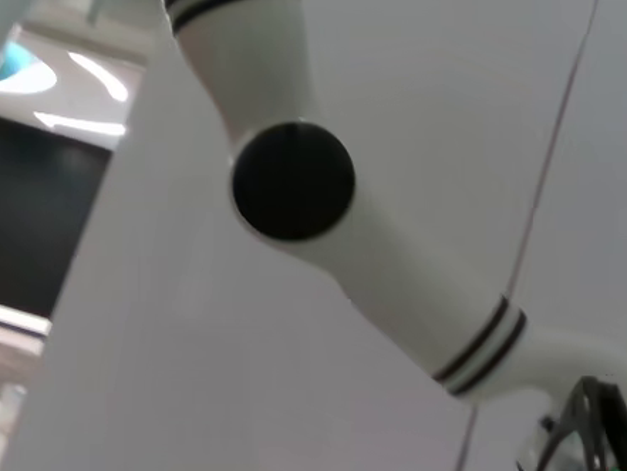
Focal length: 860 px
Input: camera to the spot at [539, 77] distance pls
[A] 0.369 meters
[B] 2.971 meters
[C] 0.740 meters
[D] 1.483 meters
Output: [C]
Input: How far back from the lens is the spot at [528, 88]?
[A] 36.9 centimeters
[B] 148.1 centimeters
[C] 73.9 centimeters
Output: [C]
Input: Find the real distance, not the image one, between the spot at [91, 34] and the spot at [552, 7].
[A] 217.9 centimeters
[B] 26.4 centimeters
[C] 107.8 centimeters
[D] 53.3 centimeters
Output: [A]
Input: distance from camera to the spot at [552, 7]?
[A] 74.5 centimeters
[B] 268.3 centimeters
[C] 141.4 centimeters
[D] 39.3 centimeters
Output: [A]
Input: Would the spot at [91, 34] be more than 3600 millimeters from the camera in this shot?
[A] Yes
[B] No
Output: [B]
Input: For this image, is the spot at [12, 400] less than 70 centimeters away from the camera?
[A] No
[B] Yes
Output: [A]
